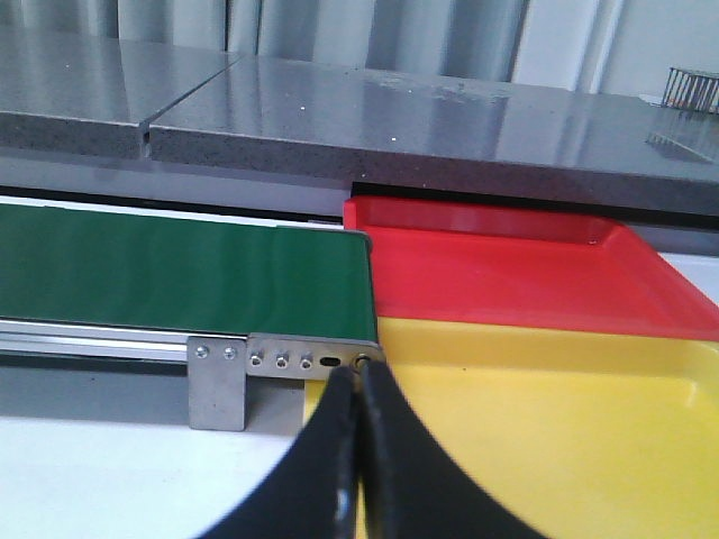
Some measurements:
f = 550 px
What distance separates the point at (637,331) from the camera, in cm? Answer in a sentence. The camera is separated from the point at (637,331) by 43.0 cm.
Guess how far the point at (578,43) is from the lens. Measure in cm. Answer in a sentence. From the viewpoint of this photo, the point at (578,43) is 114.6 cm away.
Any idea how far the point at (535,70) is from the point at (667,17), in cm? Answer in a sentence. A straight line from the point at (535,70) to the point at (667,17) would be 28.0 cm long.
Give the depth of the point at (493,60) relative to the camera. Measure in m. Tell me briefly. The point at (493,60) sits 1.174 m from the camera.
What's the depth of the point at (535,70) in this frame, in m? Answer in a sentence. The point at (535,70) has a depth from the camera of 1.166 m.
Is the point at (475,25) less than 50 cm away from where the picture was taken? no
